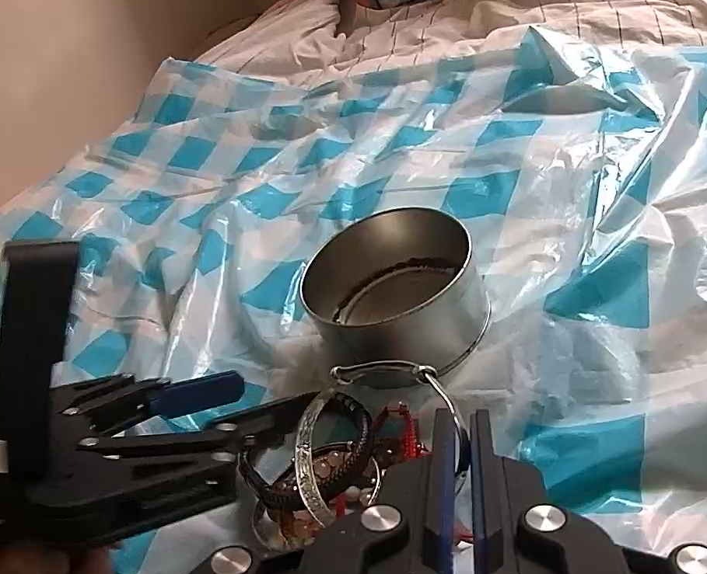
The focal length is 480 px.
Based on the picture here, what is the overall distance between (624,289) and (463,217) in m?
0.143

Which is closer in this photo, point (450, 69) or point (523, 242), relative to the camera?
point (523, 242)

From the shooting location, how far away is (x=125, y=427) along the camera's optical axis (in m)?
0.219

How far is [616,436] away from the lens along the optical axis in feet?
0.535

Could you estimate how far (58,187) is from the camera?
0.567 meters

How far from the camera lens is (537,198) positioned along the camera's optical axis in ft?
1.039

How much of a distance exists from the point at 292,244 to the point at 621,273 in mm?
259

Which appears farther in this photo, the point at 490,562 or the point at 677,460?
the point at 677,460

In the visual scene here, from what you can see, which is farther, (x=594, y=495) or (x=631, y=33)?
(x=631, y=33)

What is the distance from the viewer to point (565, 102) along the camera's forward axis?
1.361 ft

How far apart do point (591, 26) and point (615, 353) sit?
502mm

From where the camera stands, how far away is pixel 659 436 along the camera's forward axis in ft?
0.496

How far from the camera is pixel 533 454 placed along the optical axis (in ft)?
0.613

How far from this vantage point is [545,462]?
18.1 centimetres

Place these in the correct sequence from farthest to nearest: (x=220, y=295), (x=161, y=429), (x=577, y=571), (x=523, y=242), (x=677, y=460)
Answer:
(x=220, y=295)
(x=523, y=242)
(x=161, y=429)
(x=677, y=460)
(x=577, y=571)

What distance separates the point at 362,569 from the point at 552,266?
239 millimetres

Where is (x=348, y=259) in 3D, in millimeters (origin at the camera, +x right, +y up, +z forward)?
(-4, 18, 302)

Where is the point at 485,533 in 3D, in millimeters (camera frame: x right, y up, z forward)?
(22, -45, 76)

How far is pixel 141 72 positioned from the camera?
953 mm

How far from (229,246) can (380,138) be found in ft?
0.696

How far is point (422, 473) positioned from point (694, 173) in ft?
0.941

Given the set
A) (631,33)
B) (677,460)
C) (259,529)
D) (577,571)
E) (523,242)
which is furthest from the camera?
(631,33)

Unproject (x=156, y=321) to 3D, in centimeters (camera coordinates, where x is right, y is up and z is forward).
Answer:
(-17.7, -2.8, 40.1)
